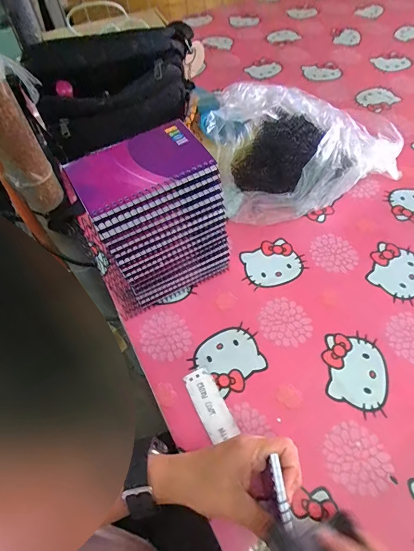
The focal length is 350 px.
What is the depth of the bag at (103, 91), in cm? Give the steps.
Opposite edges: (36, 105), (186, 54)
Actual size ≈ 25.3 cm
Size in the image = √((186 - 36)² + (105 - 54)²) = 158 px
Depth = focal length × actual size / size in the image = 350 × 25.3 / 158 = 56.0 cm
